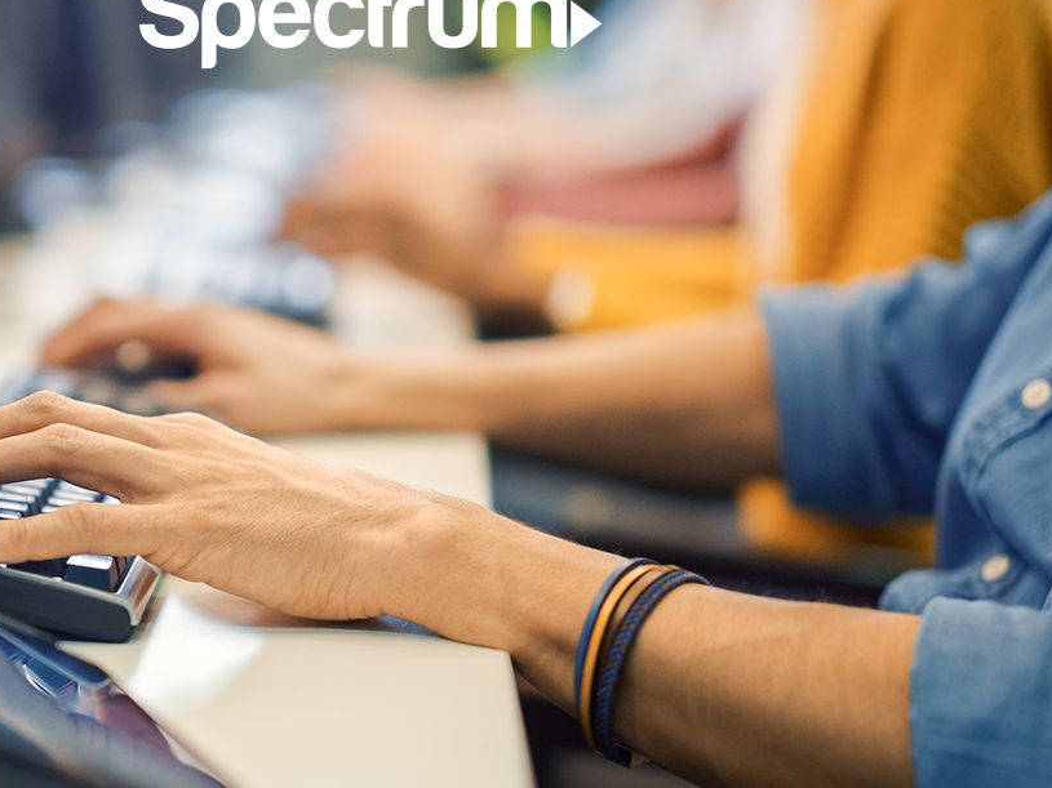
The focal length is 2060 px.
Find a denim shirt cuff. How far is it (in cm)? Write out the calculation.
Position in the image: (816, 397)
Endpoints: (799, 289), (834, 512)
Apparent size = sqrt((834 - 799)^2 + (512 - 289)^2) = 226 px
True size: about 11.6 cm
Depth = focal length * true size / apparent size = 2060 * 11.6 / 226 = 105.7 cm
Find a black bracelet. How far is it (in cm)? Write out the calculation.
Position in the image: (618, 659)
Endpoints: (595, 746), (666, 574)
Apparent size = sqrt((666 - 595)^2 + (746 - 574)^2) = 186 px
True size: about 6.6 cm
Depth = focal length * true size / apparent size = 2060 * 6.6 / 186 = 73.1 cm
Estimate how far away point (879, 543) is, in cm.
116.8
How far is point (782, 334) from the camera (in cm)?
106.2
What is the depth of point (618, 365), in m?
1.092
